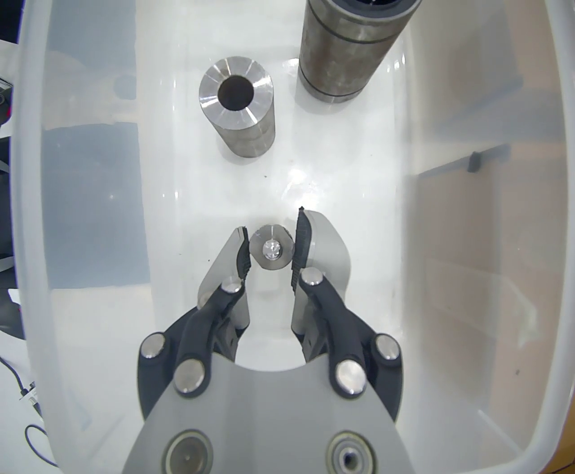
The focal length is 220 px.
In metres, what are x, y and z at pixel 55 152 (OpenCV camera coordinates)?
(-0.179, -0.061, 0.158)

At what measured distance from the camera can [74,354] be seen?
17.1 centimetres

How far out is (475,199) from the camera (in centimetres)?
10.2

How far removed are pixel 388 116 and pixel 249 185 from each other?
0.375ft

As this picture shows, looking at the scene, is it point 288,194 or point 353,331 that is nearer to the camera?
point 353,331

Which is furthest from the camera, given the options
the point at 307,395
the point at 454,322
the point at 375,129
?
the point at 375,129

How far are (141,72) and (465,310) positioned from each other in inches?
10.43

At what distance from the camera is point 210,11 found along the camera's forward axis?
5.88 inches

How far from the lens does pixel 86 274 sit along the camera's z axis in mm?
165

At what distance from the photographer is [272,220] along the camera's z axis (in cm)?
15.9

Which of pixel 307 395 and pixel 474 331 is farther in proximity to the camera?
pixel 474 331

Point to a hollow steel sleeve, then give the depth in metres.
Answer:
(236, 108), 0.114 metres

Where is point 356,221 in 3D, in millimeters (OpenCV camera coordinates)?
(55, -6, 158)

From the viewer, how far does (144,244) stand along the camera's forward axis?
0.161m

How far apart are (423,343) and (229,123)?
7.62 inches

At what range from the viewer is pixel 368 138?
153 mm

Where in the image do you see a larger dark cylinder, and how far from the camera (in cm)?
(346, 49), 10.0 cm

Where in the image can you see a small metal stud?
(272, 252)

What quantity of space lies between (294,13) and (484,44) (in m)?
0.128

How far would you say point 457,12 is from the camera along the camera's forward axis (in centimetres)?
9.9
